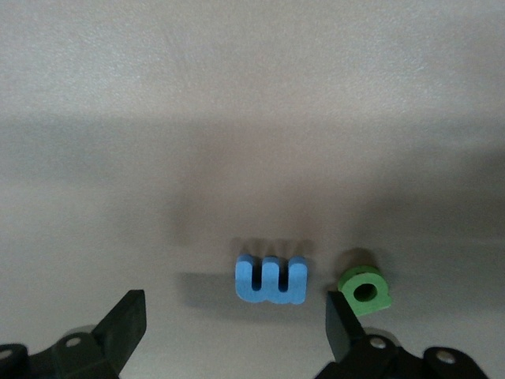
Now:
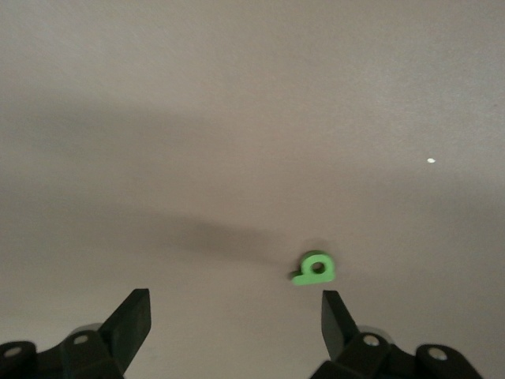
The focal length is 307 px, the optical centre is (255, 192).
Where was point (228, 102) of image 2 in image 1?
[179, 71]
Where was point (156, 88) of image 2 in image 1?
[68, 74]
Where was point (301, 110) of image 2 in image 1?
[293, 58]
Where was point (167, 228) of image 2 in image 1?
[137, 274]
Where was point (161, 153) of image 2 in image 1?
[101, 170]
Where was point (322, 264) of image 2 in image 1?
[371, 287]
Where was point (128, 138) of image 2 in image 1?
[48, 158]
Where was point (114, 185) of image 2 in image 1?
[49, 229]
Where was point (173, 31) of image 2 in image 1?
out of view
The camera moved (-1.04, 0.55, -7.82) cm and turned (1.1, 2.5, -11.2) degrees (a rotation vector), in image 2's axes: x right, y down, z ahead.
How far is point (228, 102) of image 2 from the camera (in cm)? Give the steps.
Match in image 1: (179, 71)
Lens distortion: small
Corrected for the turn = (179, 71) rotated by (-1.1, -2.5, 11.2) degrees = (190, 63)
Shift in y = 63 - 102 = -39 px
Pixels from centre = 63 - 192 = -129 px
Depth = (focal length · move down - pixels from centre · move ahead) / shift = (307 · 0.55 - (-129) · (-7.82)) / (-39) = (168.85 - 1008.78) / (-39) = -839.93 / (-39) = 21.5 cm
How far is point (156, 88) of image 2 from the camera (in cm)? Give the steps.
Match in image 1: (68, 74)
Lens distortion: small
Corrected for the turn = (68, 74) rotated by (-1.1, -2.5, 11.2) degrees = (78, 42)
Shift in x = 78 - 156 = -78 px
Pixels from centre = 78 - 255 = -177 px
Depth = (focal length · move right - pixels from centre · move ahead) / shift = (307 · (-1.04) - (-177) · (-7.82)) / (-78) = (-319.28 - 1384.14) / (-78) = -1703.42 / (-78) = 21.8 cm
